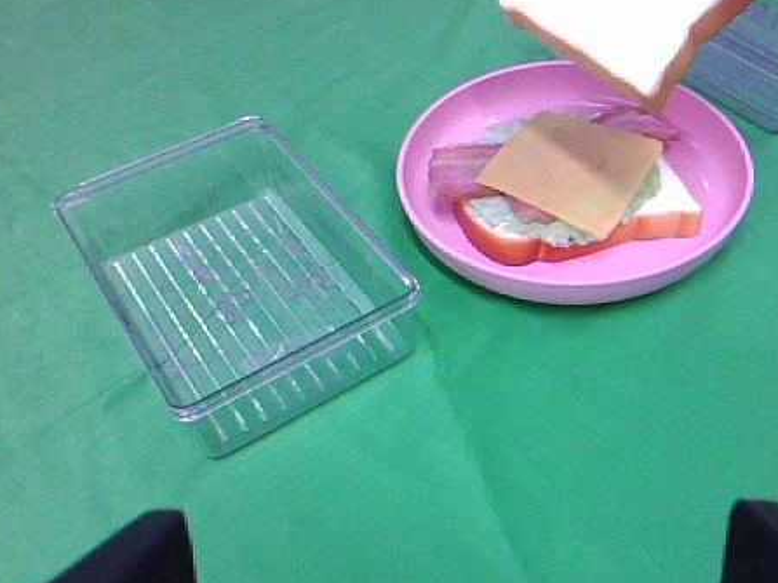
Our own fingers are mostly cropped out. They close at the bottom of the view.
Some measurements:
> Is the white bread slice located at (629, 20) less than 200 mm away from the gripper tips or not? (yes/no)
No.
